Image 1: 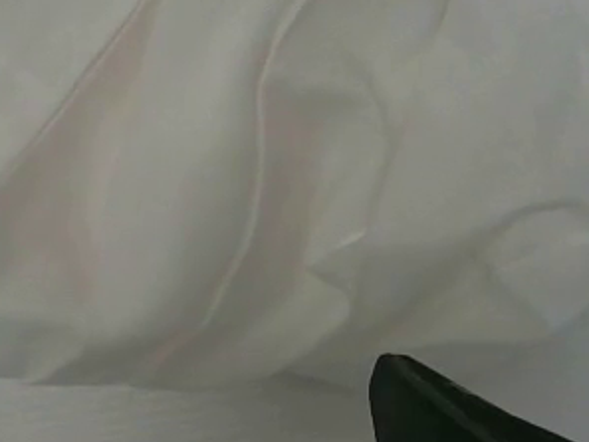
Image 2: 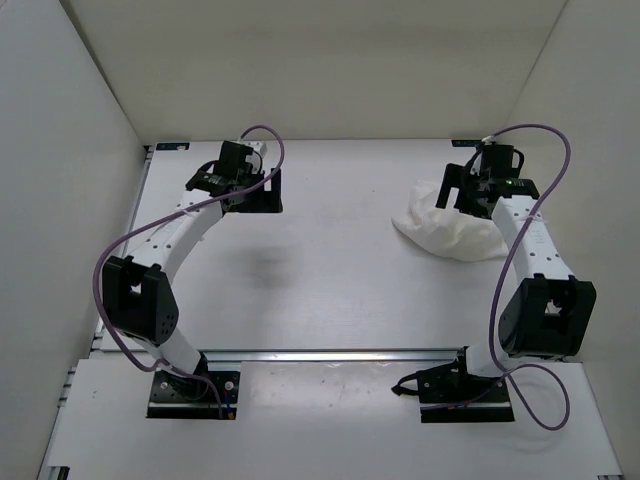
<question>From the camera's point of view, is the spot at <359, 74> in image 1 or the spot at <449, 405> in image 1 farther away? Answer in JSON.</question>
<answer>{"estimate": "spot at <359, 74> in image 1"}</answer>
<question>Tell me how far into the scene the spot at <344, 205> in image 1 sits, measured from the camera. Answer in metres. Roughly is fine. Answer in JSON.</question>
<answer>{"estimate_m": 0.30}</answer>
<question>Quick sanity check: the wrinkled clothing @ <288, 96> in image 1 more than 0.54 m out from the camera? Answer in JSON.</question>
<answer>{"estimate": false}</answer>
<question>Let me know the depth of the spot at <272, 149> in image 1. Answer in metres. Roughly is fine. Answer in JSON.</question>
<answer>{"estimate_m": 0.30}</answer>
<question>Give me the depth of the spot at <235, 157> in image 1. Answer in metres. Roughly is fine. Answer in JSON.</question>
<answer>{"estimate_m": 0.30}</answer>
